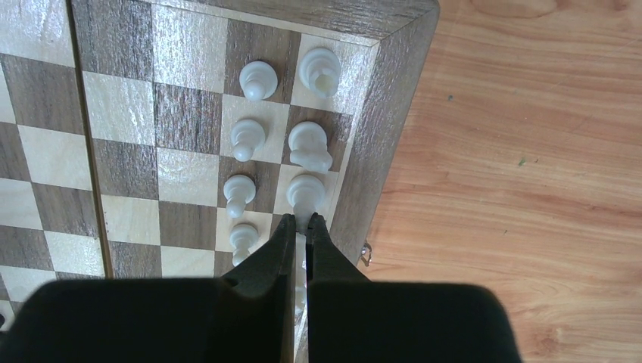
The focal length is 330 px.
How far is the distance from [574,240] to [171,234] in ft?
0.888

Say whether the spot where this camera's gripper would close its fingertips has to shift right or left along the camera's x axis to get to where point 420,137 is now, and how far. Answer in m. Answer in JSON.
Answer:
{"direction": "right", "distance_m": 0.065}

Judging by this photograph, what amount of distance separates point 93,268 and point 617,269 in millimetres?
366

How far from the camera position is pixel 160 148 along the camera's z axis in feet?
0.505

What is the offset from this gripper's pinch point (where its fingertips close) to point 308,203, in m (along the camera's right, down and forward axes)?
(0.001, -0.008, 0.016)

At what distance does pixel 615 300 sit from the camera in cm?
26.6

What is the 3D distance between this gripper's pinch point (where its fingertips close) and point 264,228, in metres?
0.040

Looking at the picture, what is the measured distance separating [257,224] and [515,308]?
0.751ft

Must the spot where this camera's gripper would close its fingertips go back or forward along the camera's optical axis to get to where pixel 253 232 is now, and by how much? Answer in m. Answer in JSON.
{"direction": "forward", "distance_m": 0.028}

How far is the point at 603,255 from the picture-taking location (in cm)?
24.1

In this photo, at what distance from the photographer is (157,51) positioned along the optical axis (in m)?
0.133

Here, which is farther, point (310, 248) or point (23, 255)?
point (23, 255)

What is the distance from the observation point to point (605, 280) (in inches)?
9.98

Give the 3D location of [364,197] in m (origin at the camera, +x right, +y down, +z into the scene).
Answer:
(0.025, 0.009, 0.175)

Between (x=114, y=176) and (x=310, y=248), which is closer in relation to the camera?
(x=310, y=248)

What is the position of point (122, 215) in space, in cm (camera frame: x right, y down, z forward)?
(-10.3, 1.9, 17.1)

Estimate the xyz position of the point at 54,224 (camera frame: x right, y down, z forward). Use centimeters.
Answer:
(-14.1, 2.4, 17.2)

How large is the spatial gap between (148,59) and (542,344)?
37.4 cm

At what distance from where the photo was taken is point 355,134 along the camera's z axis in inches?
6.18

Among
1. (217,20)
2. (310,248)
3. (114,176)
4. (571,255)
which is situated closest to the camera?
(310,248)

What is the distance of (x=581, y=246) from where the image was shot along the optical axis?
235 millimetres

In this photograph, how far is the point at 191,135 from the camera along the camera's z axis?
15.2 cm

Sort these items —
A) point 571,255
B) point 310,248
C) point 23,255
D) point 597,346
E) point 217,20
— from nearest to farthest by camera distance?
1. point 310,248
2. point 217,20
3. point 23,255
4. point 571,255
5. point 597,346

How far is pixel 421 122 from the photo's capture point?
0.598ft

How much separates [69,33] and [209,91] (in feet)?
0.185

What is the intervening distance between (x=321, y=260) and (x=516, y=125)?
0.518ft
